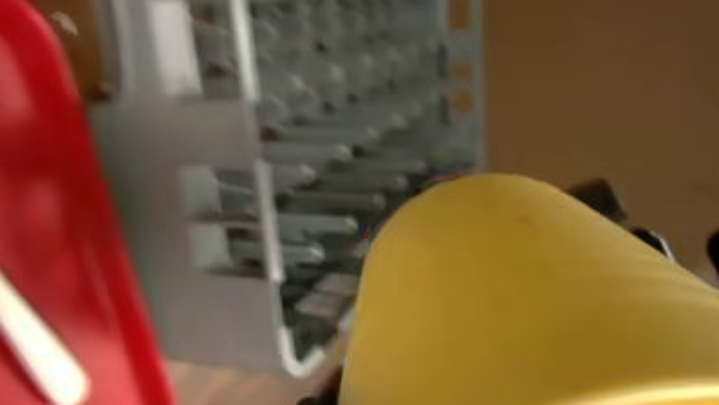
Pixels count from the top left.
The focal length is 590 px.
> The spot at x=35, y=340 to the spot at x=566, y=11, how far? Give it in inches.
27.1 inches
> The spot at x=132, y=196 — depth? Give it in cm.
32.3 centimeters
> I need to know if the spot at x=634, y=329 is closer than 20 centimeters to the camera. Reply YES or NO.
YES
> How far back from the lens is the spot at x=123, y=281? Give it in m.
0.320 meters
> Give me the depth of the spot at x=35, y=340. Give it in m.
0.274 meters
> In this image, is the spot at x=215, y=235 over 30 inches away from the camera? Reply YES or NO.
NO
